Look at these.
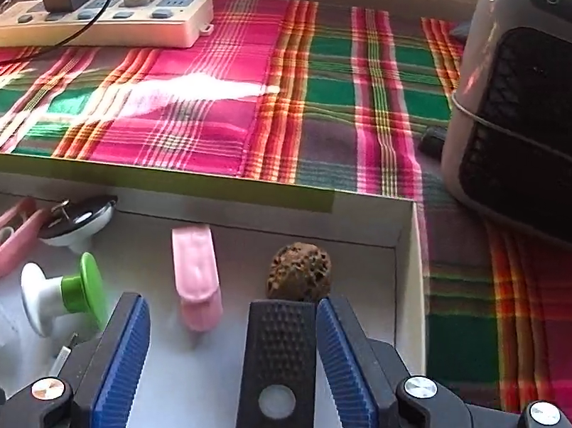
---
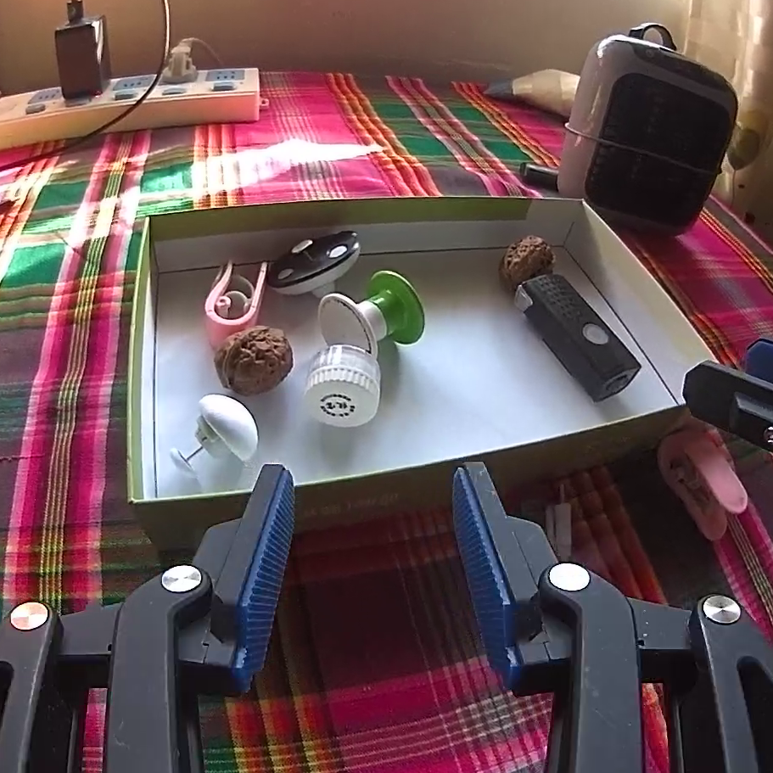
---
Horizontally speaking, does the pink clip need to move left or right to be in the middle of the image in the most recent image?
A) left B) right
B)
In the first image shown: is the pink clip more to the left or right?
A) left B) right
A)
